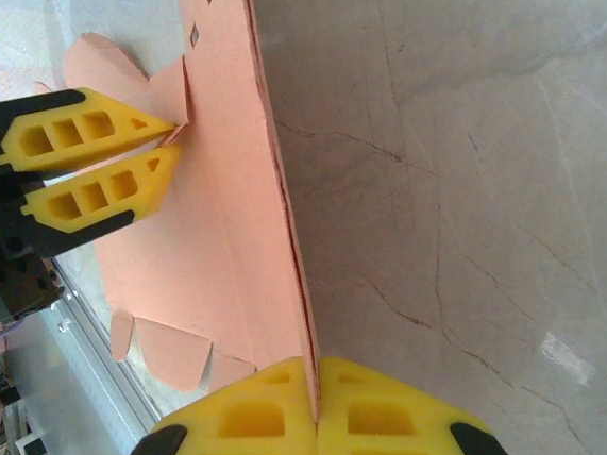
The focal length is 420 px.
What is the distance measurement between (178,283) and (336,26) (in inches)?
6.65

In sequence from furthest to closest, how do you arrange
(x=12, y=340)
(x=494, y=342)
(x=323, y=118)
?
(x=12, y=340) → (x=323, y=118) → (x=494, y=342)

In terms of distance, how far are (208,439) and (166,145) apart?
0.158 m

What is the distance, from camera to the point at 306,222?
162mm

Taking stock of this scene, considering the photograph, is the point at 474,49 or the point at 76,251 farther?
the point at 76,251

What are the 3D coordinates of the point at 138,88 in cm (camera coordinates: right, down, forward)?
(-8.4, -7.1, 21.2)

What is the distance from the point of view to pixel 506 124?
0.104 metres

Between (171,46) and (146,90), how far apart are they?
1.14 inches

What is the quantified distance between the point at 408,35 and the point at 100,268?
0.968ft

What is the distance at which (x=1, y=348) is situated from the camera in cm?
72.8

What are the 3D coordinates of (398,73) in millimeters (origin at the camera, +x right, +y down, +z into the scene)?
(28, -45, 120)

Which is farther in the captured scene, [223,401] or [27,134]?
[27,134]

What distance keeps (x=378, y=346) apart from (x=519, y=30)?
0.109 metres

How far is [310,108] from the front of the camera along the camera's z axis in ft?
0.478

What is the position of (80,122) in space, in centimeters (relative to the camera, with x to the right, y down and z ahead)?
(-8.9, -4.2, 16.7)

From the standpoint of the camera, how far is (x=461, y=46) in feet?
0.349

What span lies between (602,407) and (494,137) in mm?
75

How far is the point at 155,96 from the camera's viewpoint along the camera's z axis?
8.01 inches

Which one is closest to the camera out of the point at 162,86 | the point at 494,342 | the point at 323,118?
the point at 494,342

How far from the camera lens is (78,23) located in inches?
9.89

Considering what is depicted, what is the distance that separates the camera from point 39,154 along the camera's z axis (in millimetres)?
166

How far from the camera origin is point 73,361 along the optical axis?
17.71 inches

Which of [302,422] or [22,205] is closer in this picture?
[302,422]
